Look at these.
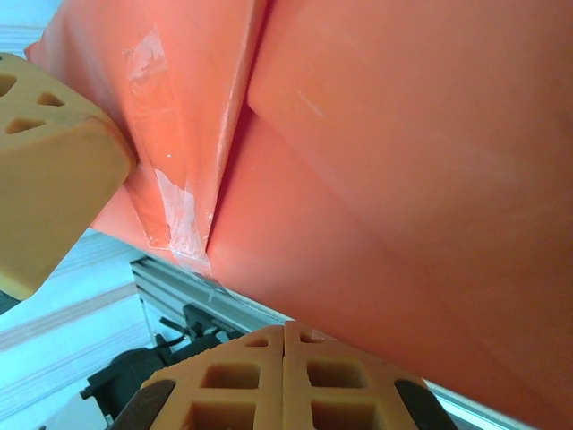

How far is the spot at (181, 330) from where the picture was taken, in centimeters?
52.1 cm
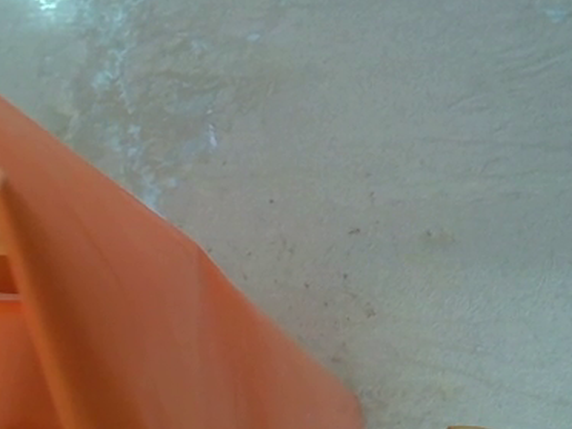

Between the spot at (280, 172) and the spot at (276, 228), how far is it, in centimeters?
2.3 cm
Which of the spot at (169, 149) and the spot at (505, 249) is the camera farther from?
The spot at (169, 149)
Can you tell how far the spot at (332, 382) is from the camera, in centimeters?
21.5 cm
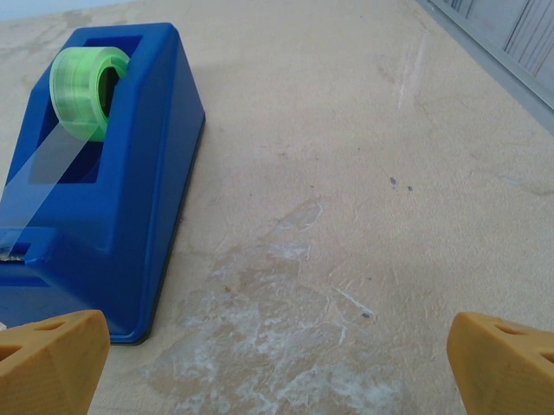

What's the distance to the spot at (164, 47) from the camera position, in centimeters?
16.8 cm
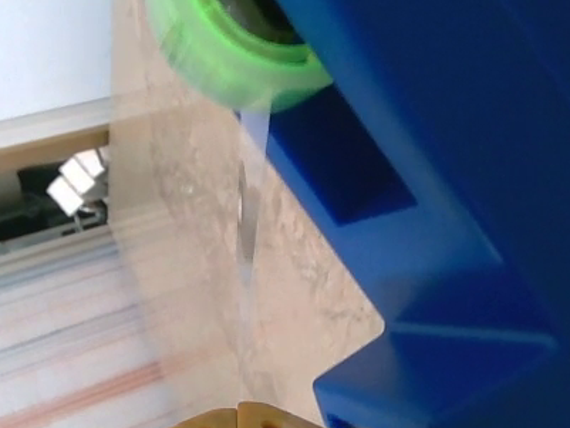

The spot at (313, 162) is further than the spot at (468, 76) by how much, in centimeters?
3.3 cm
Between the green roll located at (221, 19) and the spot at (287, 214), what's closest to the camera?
The green roll located at (221, 19)
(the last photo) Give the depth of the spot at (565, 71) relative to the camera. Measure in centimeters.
9.0 cm
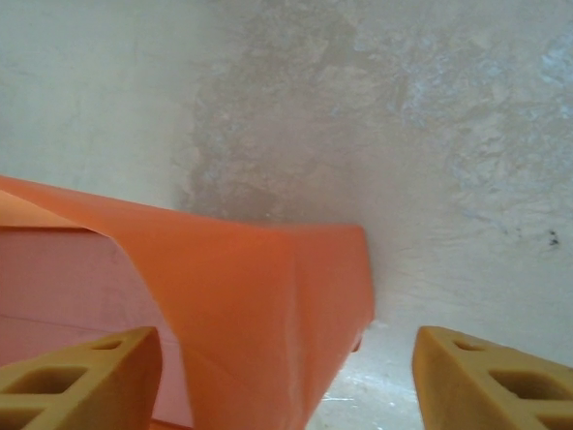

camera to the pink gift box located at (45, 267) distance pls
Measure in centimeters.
16.2 cm
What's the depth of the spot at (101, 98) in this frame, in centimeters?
32.6 cm
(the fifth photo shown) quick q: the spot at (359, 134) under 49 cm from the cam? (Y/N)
Y
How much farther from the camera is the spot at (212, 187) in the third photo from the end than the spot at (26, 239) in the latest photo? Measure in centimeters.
3.4 cm
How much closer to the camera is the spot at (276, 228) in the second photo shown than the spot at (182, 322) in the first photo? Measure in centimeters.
30.2 cm
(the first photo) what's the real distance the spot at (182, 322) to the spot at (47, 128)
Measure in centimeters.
52.3 cm
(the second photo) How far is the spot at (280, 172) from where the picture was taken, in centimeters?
24.7 cm
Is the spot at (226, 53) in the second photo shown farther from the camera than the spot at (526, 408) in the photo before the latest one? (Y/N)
Y
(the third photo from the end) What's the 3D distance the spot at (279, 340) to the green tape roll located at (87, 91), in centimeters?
13.0 cm
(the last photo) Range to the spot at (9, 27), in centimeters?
35.3 cm
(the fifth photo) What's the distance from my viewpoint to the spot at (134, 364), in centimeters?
7.9 cm
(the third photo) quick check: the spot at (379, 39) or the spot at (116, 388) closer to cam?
The spot at (116, 388)
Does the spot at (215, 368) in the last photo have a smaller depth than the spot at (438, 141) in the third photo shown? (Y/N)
Y
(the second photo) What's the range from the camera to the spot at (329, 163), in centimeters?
24.3 cm
